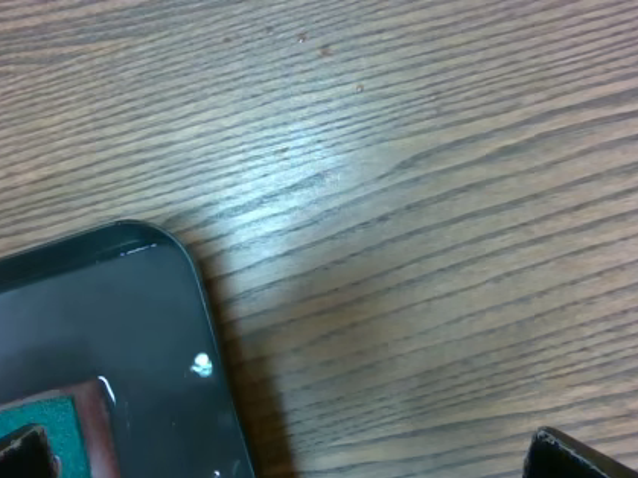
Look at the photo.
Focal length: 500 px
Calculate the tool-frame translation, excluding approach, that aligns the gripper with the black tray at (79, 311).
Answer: It's 9.3 cm left and 3.7 cm down in the gripper's frame.
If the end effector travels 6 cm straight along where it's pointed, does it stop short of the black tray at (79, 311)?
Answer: Yes.
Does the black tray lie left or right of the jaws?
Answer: I'm going with left.
